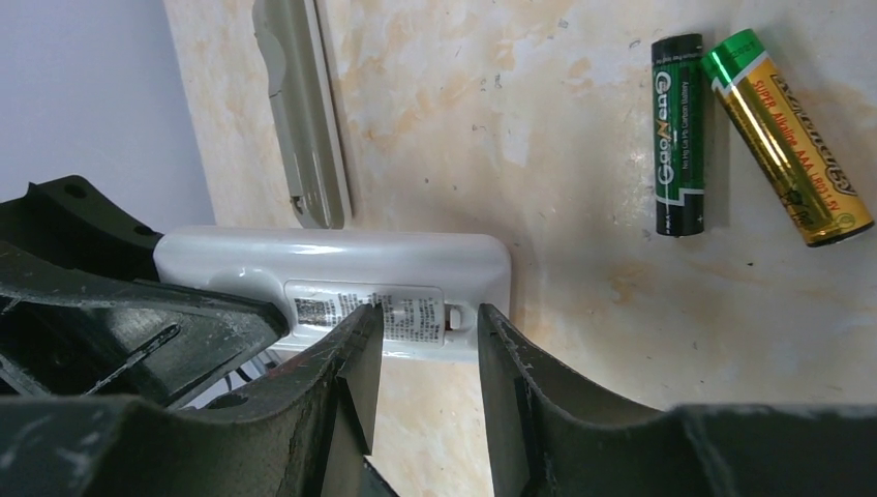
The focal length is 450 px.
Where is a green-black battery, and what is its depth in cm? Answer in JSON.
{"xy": [677, 77], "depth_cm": 9.2}
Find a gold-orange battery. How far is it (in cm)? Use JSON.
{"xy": [826, 209], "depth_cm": 7.9}
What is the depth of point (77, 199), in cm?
18.6
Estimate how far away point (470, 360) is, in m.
0.160
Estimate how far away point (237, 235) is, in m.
0.159
